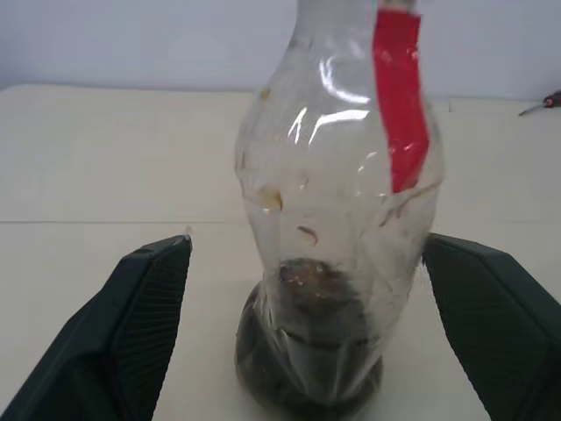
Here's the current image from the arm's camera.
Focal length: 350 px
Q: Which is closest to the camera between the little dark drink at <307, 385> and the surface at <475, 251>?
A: the surface at <475, 251>
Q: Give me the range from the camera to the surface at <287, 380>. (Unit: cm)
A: 12.2 cm
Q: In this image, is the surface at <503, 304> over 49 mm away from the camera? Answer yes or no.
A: yes
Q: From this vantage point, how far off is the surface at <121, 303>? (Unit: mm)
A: 63 mm
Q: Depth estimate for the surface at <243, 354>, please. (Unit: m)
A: 0.135 m
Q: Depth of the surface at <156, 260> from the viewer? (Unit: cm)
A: 7.8 cm
